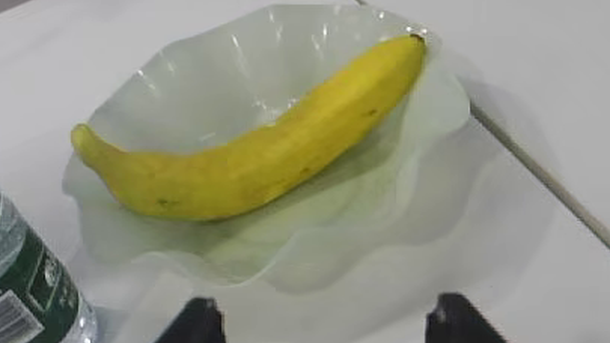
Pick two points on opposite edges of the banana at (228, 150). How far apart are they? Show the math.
Real size: about 16.4 cm
Endpoints: (105, 184), (397, 104)
Size in the image = sqrt((397 - 105)^2 + (184 - 104)^2) = 303 px
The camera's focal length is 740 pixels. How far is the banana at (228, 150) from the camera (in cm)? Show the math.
Depth = focal length * real size / size in the image = 740 * 16.4 / 303 = 40.1 cm
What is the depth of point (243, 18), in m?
0.480
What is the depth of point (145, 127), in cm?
45.4
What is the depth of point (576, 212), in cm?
37.3
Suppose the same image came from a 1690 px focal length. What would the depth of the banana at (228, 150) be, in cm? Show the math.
Depth = focal length * real size / size in the image = 1690 * 16.4 / 303 = 91.5 cm
